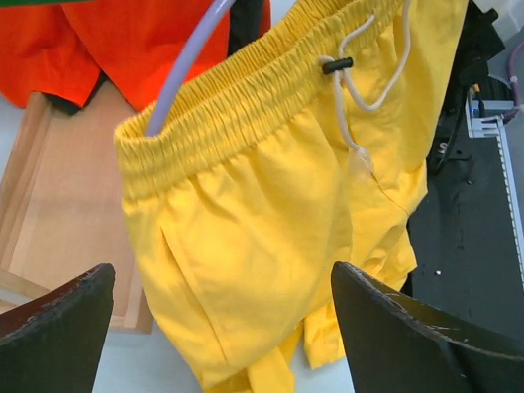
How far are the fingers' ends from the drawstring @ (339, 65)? Estimated at 22.0 cm.
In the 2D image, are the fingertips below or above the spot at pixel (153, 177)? The fingertips appear below the spot at pixel (153, 177) in the 2D image.
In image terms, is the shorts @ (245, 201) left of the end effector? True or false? False.
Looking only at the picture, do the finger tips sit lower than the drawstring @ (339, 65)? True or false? True.
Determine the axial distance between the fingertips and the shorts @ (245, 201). 13.3 cm along the approach axis.
